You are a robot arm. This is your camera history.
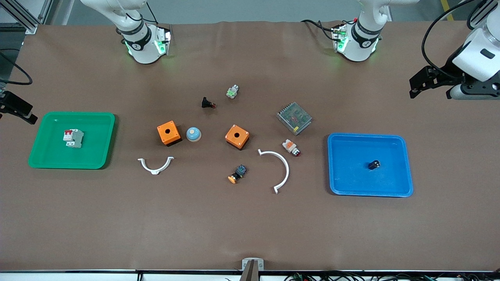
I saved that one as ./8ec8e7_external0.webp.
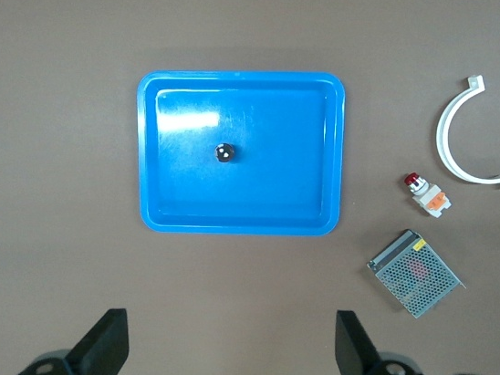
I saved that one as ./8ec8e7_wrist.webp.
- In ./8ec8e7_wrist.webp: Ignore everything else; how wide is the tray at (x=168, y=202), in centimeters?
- 33.7 centimetres
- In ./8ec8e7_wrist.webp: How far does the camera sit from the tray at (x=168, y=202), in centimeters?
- 62.2 centimetres
